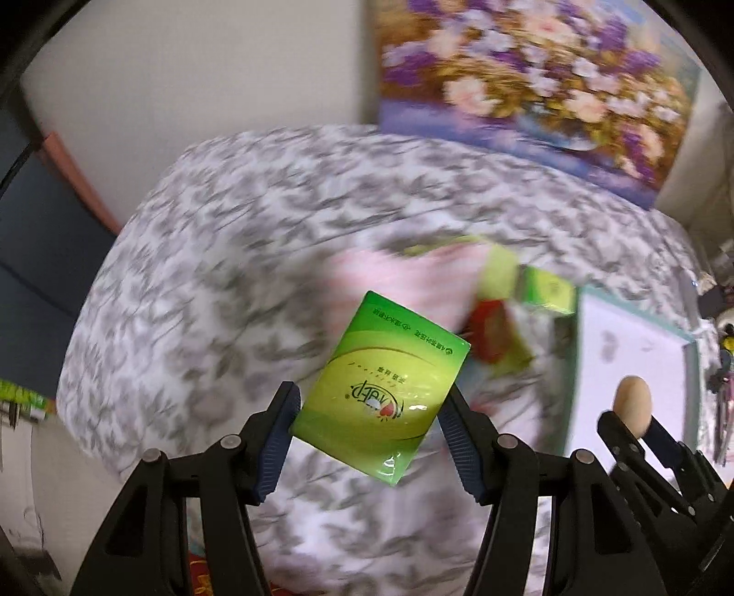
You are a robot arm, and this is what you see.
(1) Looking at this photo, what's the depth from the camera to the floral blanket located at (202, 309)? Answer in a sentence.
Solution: Measured from the camera, the floral blanket located at (202, 309) is 311 mm away.
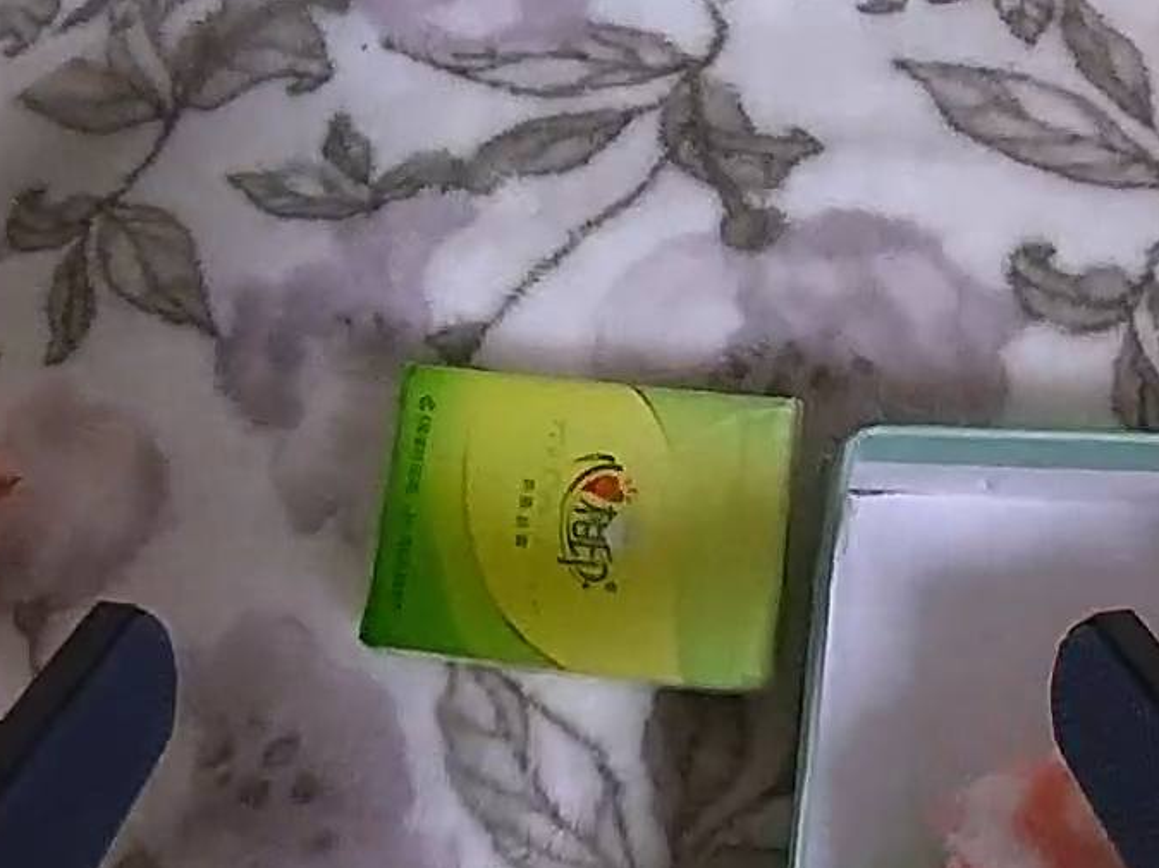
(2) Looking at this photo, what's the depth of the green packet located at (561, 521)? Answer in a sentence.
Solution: Measured from the camera, the green packet located at (561, 521) is 156 mm away.
